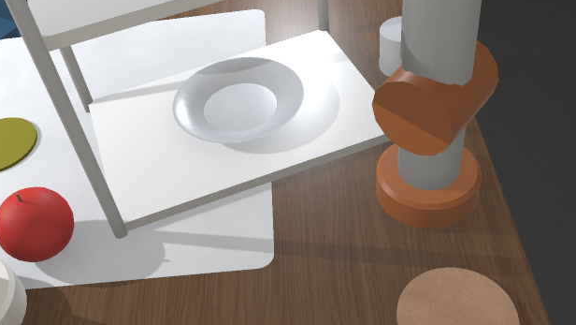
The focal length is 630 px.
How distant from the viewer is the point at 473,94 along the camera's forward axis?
1.673ft

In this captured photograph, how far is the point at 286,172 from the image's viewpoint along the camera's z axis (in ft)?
2.151

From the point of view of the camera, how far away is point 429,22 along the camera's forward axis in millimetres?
460

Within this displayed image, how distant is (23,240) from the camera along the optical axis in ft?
1.853

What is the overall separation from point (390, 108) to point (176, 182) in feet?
0.806

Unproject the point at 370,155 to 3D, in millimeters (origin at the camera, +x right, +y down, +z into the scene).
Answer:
(87, -7, 669)

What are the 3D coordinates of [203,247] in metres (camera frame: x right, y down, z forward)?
(-0.081, 0.082, 0.603)

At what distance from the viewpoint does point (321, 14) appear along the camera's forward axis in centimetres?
80.0

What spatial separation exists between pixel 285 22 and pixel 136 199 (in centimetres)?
35.6

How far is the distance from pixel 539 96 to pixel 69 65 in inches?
59.86

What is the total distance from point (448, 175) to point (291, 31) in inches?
14.18

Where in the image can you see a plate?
[238, 99]

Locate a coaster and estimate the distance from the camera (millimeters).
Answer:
(457,320), 521 millimeters

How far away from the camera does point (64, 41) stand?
47.2cm

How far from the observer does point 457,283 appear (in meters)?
0.546

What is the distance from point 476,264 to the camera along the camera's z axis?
0.563 m
